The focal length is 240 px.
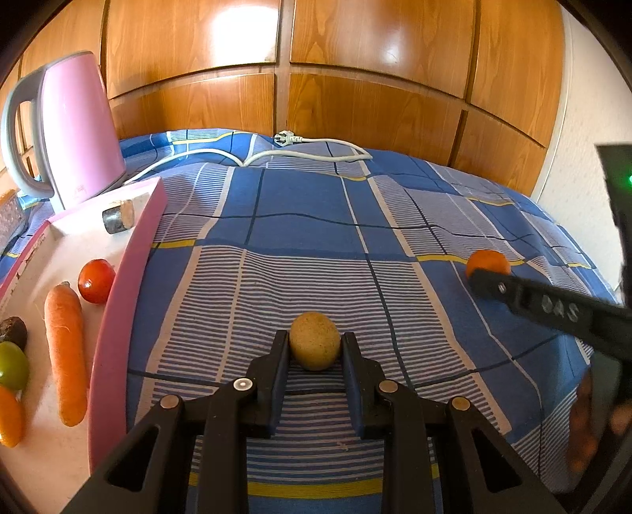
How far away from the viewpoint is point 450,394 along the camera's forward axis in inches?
4.07

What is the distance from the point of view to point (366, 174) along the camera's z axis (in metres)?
0.30

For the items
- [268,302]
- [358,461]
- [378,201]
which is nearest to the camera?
[358,461]

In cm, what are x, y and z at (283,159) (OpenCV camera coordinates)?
(-4.1, -15.6, 30.2)

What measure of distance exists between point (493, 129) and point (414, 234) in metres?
0.48

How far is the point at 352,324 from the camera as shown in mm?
137

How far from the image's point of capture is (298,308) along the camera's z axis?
0.467 feet

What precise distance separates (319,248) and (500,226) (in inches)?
11.01

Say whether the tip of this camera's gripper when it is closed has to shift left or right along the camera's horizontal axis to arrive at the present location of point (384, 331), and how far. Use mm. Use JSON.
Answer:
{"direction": "right", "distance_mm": 42}

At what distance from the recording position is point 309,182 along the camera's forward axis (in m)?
0.26

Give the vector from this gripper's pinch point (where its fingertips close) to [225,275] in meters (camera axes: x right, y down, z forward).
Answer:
(-0.058, -0.034, 0.024)

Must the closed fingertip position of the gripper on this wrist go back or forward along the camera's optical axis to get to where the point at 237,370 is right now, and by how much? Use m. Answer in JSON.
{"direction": "back", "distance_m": 0.022}

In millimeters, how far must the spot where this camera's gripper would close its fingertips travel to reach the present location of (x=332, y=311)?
22

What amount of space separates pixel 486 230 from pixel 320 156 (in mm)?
249

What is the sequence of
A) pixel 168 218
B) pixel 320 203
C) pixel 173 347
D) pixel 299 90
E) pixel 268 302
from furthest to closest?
pixel 299 90, pixel 320 203, pixel 168 218, pixel 268 302, pixel 173 347

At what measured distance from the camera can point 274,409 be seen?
0.07 m

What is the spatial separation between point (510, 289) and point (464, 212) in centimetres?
21.1

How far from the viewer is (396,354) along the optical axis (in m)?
0.12

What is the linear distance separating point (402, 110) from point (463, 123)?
160 millimetres

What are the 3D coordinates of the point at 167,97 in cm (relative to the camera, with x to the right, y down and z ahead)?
(-27.5, -33.5, 30.2)

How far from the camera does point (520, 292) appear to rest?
92 millimetres

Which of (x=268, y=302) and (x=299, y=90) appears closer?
(x=268, y=302)

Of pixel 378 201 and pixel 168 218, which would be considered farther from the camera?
pixel 378 201

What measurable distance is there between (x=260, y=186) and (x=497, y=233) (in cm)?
30.3

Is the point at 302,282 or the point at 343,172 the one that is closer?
the point at 302,282

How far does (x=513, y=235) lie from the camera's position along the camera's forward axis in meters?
0.26

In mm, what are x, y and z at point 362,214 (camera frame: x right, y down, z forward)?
(50, -61, 237)
